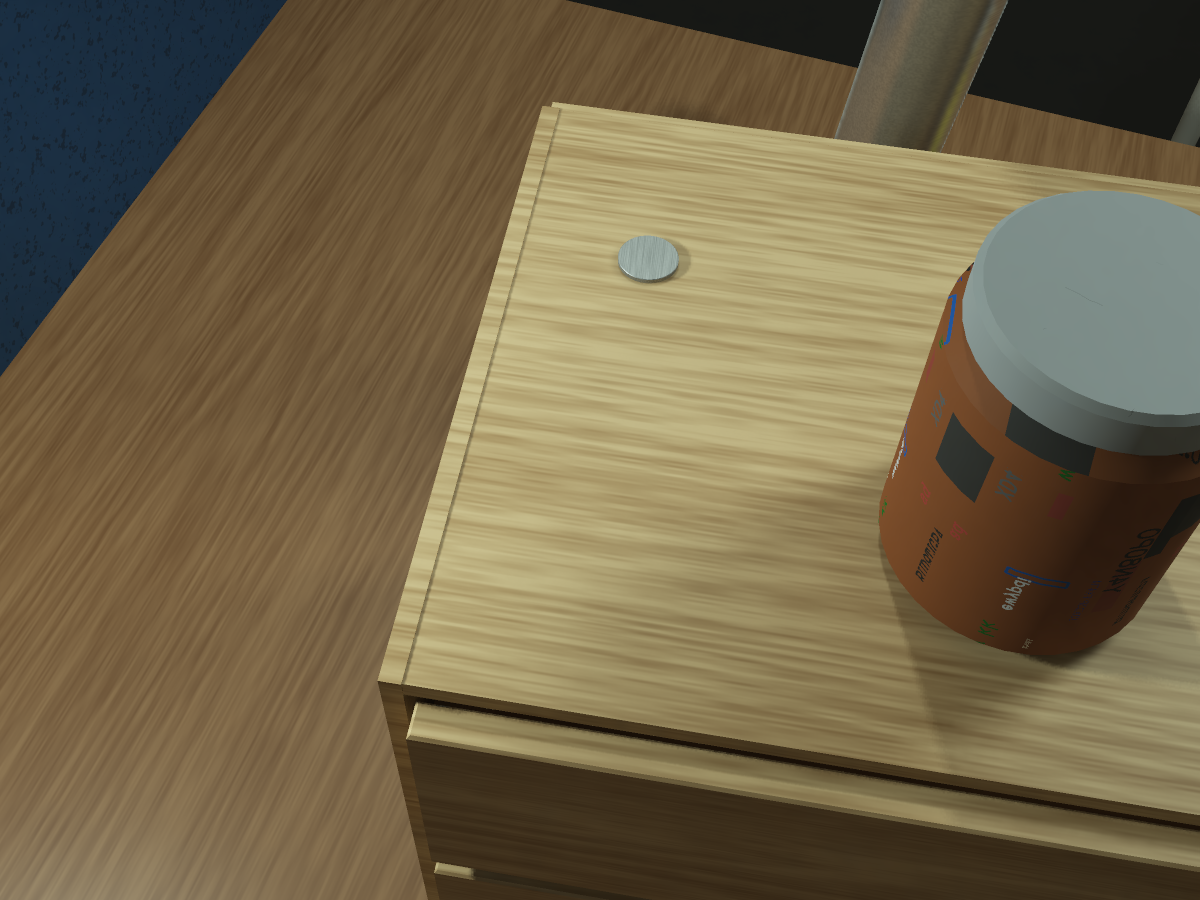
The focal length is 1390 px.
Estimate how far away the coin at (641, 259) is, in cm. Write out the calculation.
Actual span ≈ 2.1 cm
Endpoints: (618, 259), (678, 259)
Span in the image = 678 − 618 = 60 px
Distance from the camera = focal length × actual span ÷ span in the image = 1390 × 2.1 ÷ 60 = 48.6 cm
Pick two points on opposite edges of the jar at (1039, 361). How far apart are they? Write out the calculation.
Actual span ≈ 12.9 cm
Endpoints: (1039, 199), (1039, 654)
Span in the image = 654 − 199 = 455 px
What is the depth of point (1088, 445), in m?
0.328
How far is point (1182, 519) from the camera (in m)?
0.348
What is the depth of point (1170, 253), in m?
0.345
